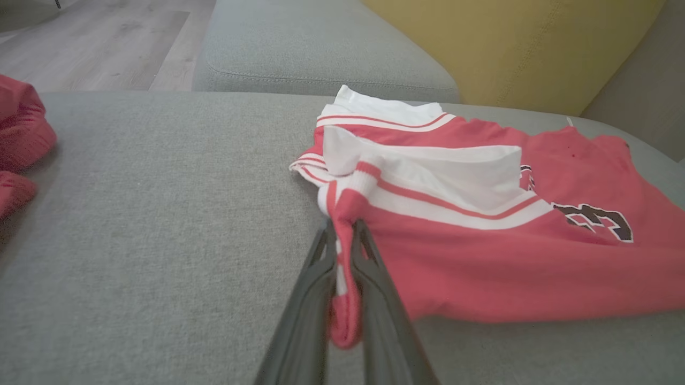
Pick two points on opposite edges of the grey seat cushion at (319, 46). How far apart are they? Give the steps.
True size ~ 49.9 cm
Opposite edges: (204, 41), (425, 52)
Size in the image = sqrt((425 - 204)**2 + (52 - 41)**2) = 221 px
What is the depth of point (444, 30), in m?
0.67
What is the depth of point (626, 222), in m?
0.22
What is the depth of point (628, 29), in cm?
47.5
